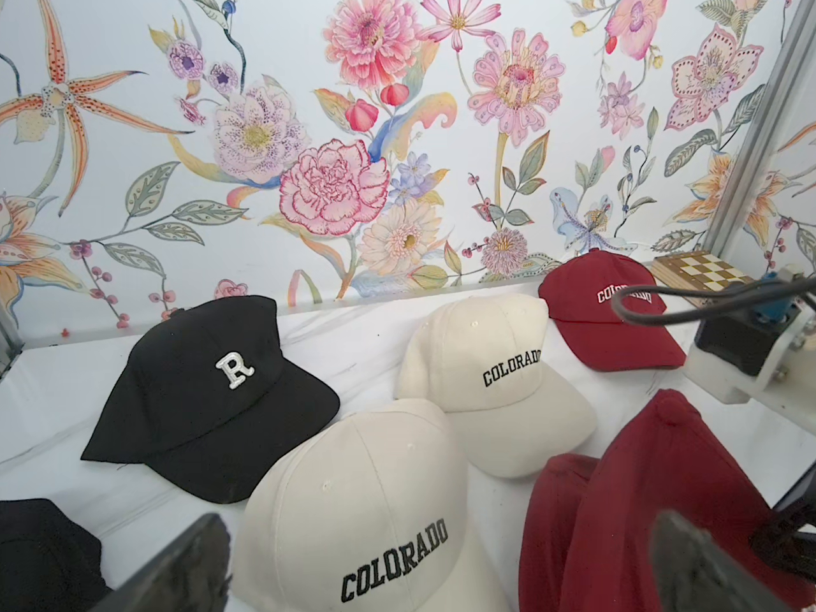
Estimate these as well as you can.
(1) Compared with the cream fabric cap at 521,417, is the back black cap at 211,404 on the right or the left in the picture?
Solution: left
(2) do the fingertips undershoot the cream fabric cap at 521,417 when the gripper goes 40 cm forward?
Solution: no
